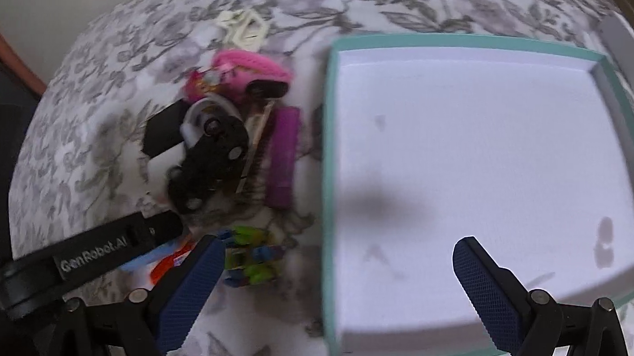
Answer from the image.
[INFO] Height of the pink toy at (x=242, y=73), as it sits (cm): 5
